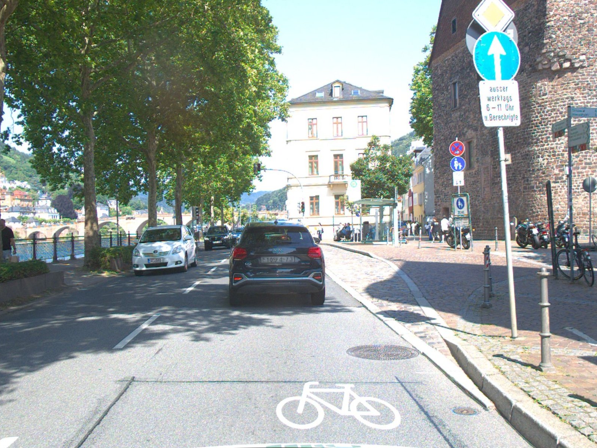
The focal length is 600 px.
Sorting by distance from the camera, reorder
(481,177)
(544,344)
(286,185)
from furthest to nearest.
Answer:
(286,185), (481,177), (544,344)

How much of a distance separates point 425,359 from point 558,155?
32.5m

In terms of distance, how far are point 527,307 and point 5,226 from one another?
14622mm

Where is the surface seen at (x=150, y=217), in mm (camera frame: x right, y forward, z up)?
(-8584, 34800, 386)

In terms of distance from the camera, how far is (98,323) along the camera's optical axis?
31.9 feet

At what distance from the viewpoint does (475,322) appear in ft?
28.0

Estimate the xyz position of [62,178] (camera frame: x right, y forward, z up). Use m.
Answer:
(-13.61, 34.45, 2.51)

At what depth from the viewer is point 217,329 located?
336 inches

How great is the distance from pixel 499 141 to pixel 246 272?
112ft

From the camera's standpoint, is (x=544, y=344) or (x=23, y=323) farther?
(x=23, y=323)

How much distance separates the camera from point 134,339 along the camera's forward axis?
7879mm

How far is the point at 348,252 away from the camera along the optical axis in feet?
88.7

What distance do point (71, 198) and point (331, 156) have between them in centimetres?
3431

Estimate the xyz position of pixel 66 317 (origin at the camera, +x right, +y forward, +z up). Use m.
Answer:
(-4.24, 10.89, -1.62)

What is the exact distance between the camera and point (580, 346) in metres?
6.21

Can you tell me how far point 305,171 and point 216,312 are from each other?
181 feet

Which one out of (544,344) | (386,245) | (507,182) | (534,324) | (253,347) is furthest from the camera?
(507,182)

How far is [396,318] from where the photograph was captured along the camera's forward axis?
30.5ft

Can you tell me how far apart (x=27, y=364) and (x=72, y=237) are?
81.2 feet

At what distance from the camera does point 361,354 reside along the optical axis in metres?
6.94

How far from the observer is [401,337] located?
8.00 metres

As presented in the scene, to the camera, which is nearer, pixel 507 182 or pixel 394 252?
pixel 394 252

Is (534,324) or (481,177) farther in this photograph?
(481,177)
